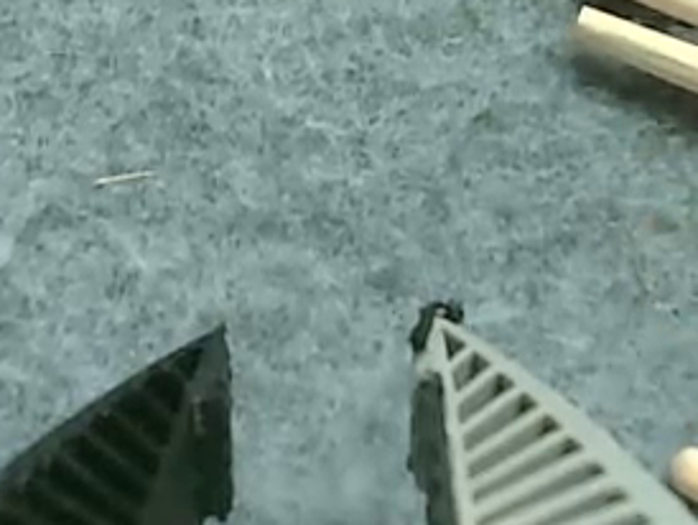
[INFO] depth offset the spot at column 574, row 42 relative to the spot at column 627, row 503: 57 mm
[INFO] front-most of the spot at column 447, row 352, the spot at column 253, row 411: The spot at column 447, row 352
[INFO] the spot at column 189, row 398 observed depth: 115 mm
